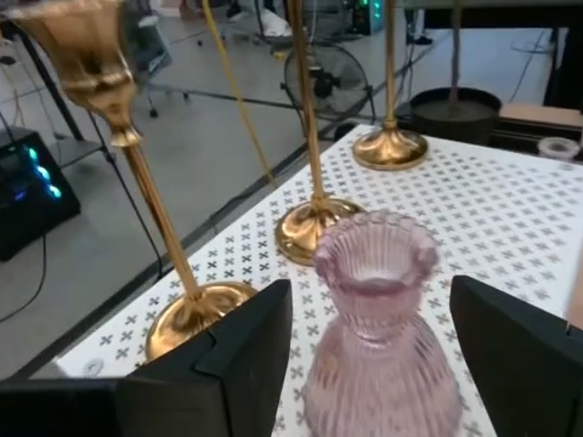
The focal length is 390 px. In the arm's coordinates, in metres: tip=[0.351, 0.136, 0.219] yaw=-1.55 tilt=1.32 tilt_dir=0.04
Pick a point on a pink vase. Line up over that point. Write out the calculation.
Pink vase: pixel (381, 386)
Spot straight below the gripper: (369, 305)
Offset right in the image ≈ 0.003 m
Offset up in the image ≈ 0.004 m
Image right, in the arm's axes = (cos(yaw), sin(yaw)) = (cos(-1.55), sin(-1.55)) = (0.021, -1.000)
Image up, in the arm's axes = (-sin(yaw), cos(yaw)) = (1.000, 0.021)
Move = offset right · image right + offset up · image up = 0.003 · (0.021, -1.000) + 0.004 · (1.000, 0.021) = (0.004, -0.003) m
Goal = tip + move = (0.351, 0.136) + (0.004, -0.003) = (0.355, 0.133) m
Length of the move = √(0.004² + (-0.003)²) = 0.005 m
Lined up before moving (within 0.02 m)? 0.005 < 0.02, so yes
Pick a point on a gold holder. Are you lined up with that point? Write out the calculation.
Gold holder: pixel (74, 26)
Spot straight below the gripper: (369, 305)
Offset right in the image ≈ -0.077 m
Offset up in the image ≈ 0.042 m
Image right, in the arm's axes = (cos(yaw), sin(yaw)) = (cos(-1.55), sin(-1.55)) = (0.021, -1.000)
Image up, in the arm's axes = (-sin(yaw), cos(yaw)) = (1.000, 0.021)
Move = offset right · image right + offset up · image up = -0.077 · (0.021, -1.000) + 0.042 · (1.000, 0.021) = (0.040, 0.078) m
Goal = tip + move = (0.351, 0.136) + (0.040, 0.078) = (0.391, 0.214) m
Length of the move = √(0.040² + 0.078²) = 0.088 m
Lined up (within 0.02 m)? 0.088 ≥ 0.02, so no
